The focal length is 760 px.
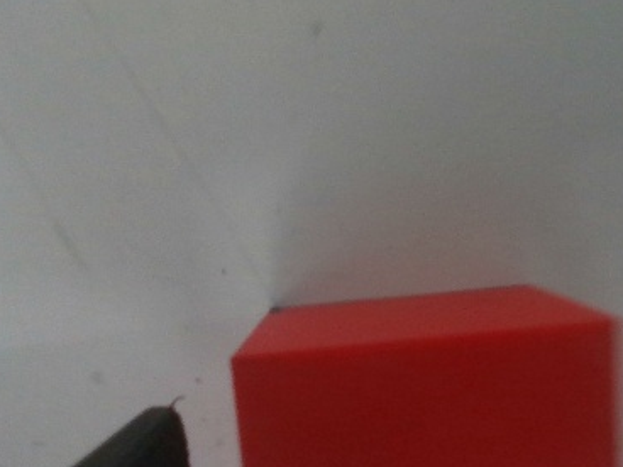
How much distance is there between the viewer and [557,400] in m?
0.109

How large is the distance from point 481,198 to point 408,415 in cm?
5.5

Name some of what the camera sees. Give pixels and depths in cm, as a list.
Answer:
- red cube [424,420]: 10.6 cm

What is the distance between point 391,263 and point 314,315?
0.069ft

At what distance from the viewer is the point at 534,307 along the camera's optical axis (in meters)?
0.126

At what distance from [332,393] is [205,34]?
2.97 inches

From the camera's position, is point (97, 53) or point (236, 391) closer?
point (236, 391)

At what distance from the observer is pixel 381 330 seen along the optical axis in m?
0.116

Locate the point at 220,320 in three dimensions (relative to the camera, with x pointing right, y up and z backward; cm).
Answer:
(-1.7, -1.7, -15.2)

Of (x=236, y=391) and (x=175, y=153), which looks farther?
(x=175, y=153)

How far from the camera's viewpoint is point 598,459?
0.113 meters

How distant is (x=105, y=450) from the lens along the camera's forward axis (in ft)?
0.340

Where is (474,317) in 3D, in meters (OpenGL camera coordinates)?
(0.025, -0.013, -0.117)

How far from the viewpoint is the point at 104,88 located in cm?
15.0

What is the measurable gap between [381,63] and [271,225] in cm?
3.7

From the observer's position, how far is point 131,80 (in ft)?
0.491

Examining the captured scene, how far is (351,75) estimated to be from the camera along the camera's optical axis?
14.7 cm
